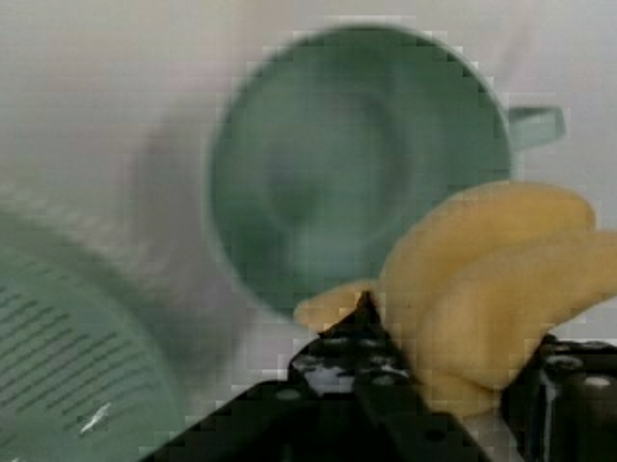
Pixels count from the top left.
> Depth reading at the surface at [394, 391]?
a. 109 millimeters
b. 23 millimeters
c. 65 millimeters
d. 39 millimeters
a
> Depth to the surface at [326, 170], please.
a. 292 millimeters
b. 200 millimeters
a
> Depth estimate for the surface at [479, 156], please.
a. 70 millimeters
b. 110 millimeters
c. 173 millimeters
d. 273 millimeters
d
> How far away from the viewer does the surface at [290, 401] sit?
a. 106 millimeters
b. 193 millimeters
a
> How much distance separates the camera from the surface at [398, 416]?
a. 93 millimeters
b. 54 millimeters
a
